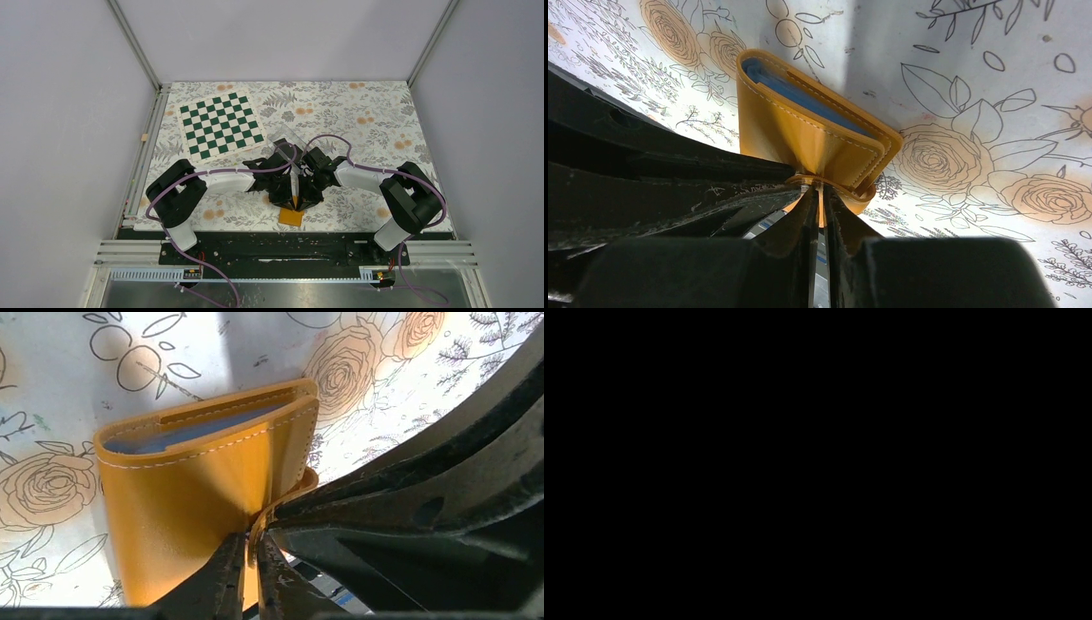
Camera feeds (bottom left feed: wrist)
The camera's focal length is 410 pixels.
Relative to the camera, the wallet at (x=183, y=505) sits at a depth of 12 centimeters.
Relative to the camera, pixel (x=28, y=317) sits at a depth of 9 centimeters.
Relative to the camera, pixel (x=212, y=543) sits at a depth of 14 centimeters.
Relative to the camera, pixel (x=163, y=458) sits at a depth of 10 centimeters.
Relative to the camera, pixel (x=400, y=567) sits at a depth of 11 centimeters.
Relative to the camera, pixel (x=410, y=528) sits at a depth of 9 centimeters.
